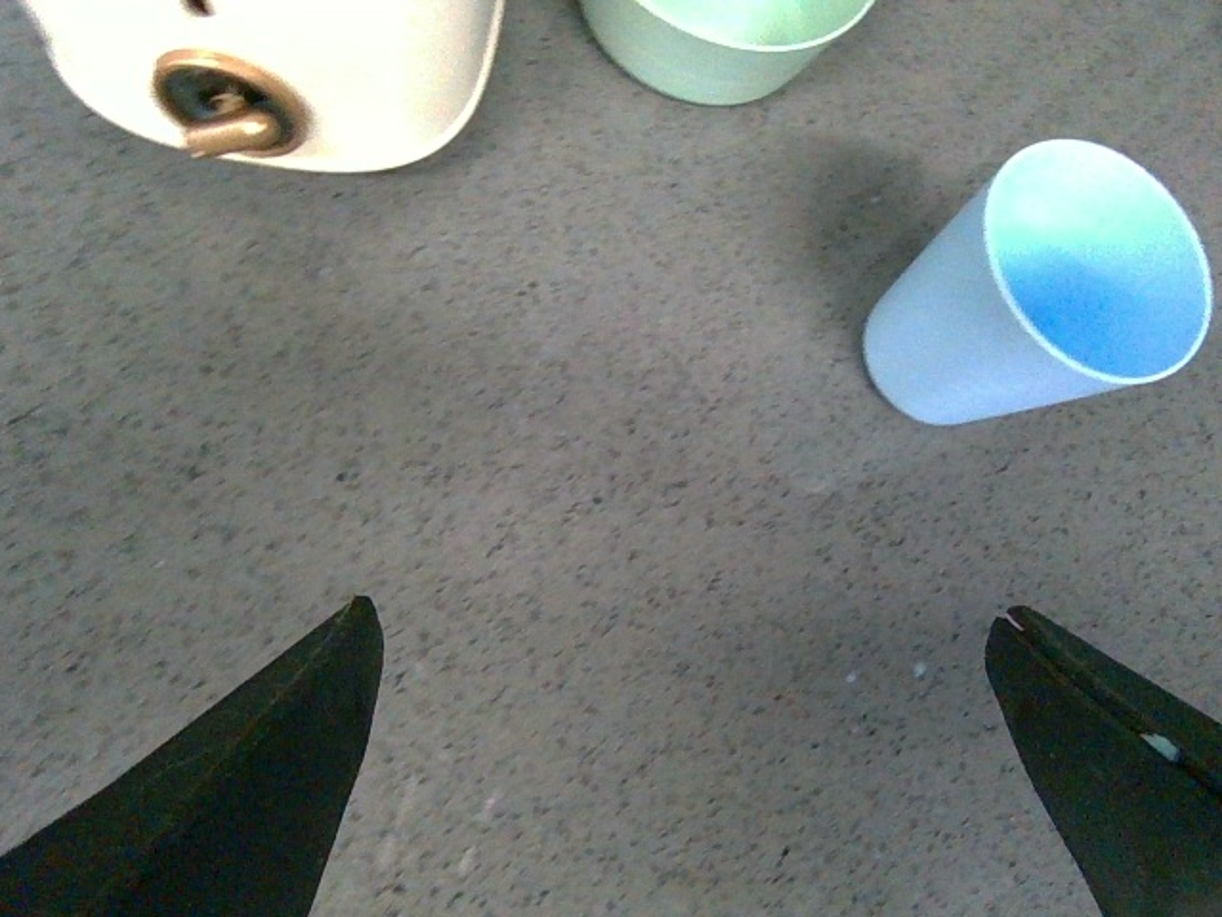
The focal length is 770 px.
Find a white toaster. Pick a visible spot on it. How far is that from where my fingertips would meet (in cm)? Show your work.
Where the fingertips would meet: pixel (677, 630), depth ≈ 10.2 cm
White toaster: pixel (291, 85), depth ≈ 20.2 cm
Forward = object depth - fingertip depth = 20.2 - 10.2 = 10.0 cm
Right of the fingertips ≈ -9.4 cm
Down from the fingertips ≈ -12.4 cm
Distance = √(forward² + right² + down²) = √(10.0² + (-9.4)² + (-12.4)²) = 18.5 cm
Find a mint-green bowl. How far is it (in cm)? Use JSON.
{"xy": [707, 52], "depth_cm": 26.4}
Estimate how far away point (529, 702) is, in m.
0.233
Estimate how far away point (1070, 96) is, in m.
0.355
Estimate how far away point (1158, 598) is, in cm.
29.4
